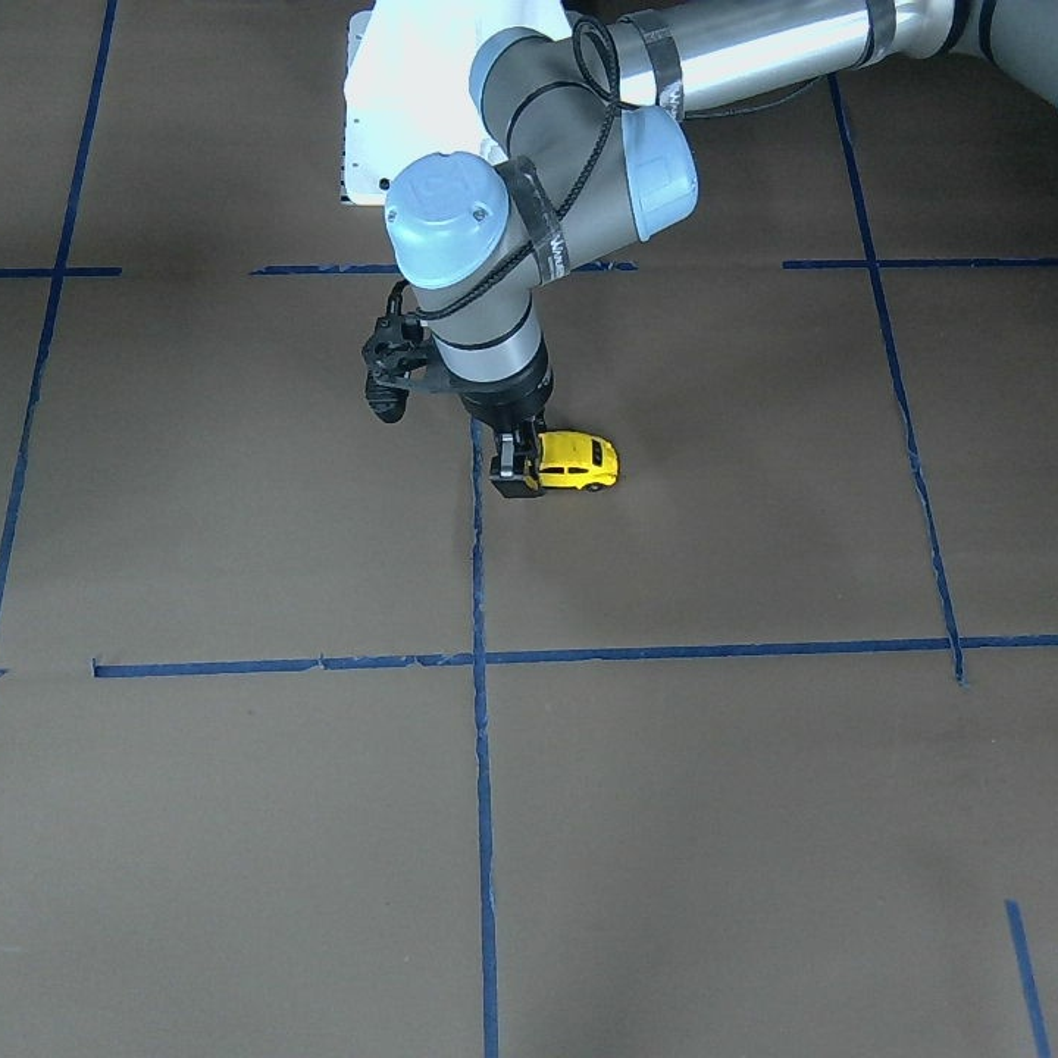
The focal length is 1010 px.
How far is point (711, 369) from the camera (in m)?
0.962
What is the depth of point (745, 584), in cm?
87.3
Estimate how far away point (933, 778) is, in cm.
80.9
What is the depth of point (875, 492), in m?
0.916
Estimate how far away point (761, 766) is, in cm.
80.8
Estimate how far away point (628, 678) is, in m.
0.833
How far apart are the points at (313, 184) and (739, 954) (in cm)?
81.3
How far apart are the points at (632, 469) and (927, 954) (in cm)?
45.4
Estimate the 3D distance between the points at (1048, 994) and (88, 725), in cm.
75.8
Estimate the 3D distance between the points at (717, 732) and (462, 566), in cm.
25.4
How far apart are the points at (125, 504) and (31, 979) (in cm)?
37.6
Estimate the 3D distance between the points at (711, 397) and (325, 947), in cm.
57.4
